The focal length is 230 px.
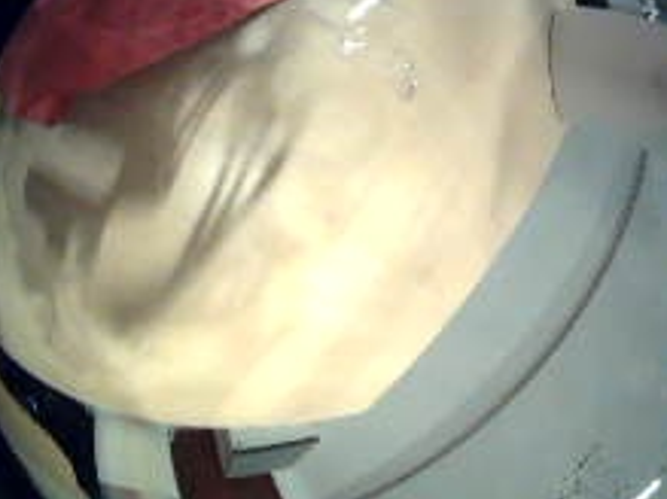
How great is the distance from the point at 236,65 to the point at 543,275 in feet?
2.617

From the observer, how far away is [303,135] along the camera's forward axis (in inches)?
4.19

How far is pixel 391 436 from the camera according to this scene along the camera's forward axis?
71.2cm

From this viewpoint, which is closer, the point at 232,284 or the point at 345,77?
the point at 345,77

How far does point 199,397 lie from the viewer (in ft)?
0.555

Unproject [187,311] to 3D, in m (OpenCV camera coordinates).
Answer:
(-0.091, 0.039, 0.129)

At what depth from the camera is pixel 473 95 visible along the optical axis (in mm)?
127

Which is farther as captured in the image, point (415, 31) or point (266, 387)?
point (266, 387)

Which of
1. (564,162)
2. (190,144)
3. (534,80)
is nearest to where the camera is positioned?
(190,144)

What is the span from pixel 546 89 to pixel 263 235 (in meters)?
0.331

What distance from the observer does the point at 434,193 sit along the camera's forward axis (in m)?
0.160

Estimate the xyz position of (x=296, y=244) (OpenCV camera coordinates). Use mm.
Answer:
(-22, -3, 137)

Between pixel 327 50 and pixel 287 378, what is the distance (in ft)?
0.819

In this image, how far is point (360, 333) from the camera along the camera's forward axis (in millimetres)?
210

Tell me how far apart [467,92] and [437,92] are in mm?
33

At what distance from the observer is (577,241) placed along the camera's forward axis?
0.435 meters

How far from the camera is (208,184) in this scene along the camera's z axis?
0.101 meters

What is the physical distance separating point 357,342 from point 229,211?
16.9 cm

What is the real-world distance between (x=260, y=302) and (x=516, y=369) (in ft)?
2.441

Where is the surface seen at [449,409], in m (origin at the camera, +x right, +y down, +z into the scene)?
(0.362, 0.539, 0.601)

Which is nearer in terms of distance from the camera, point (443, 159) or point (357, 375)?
point (443, 159)

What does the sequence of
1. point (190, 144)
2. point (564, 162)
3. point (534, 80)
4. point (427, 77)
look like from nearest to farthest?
point (190, 144), point (427, 77), point (534, 80), point (564, 162)

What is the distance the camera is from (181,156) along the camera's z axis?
0.295 feet
